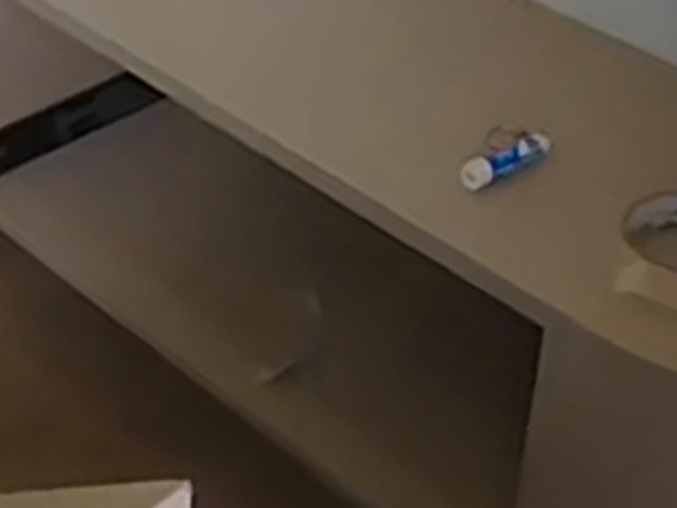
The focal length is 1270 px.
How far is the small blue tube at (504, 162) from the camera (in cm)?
81.3
